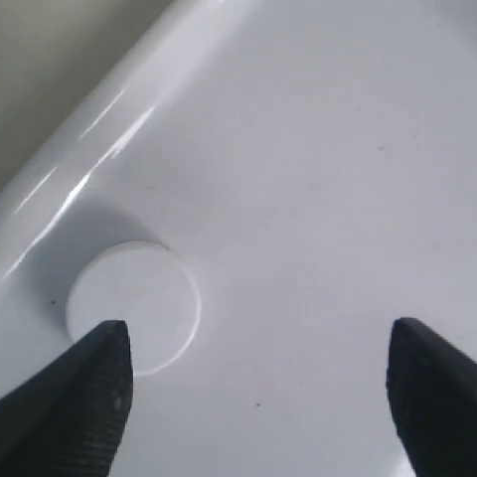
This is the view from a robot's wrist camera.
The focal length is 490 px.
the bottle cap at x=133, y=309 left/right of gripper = left
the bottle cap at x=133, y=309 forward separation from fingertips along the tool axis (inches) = 1.2
